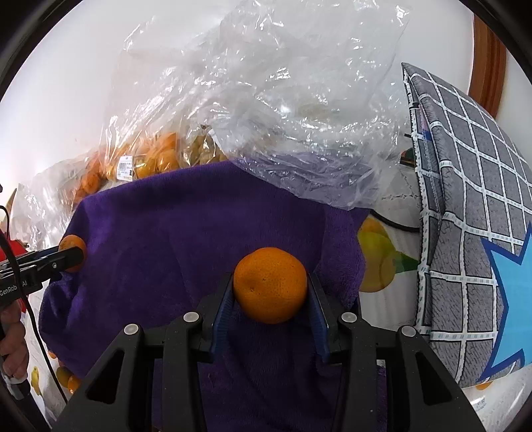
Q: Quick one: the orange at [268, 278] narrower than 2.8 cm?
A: no
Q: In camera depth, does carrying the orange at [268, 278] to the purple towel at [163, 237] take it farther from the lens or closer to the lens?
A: farther
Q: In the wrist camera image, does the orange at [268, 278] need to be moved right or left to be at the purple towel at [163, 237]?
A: left
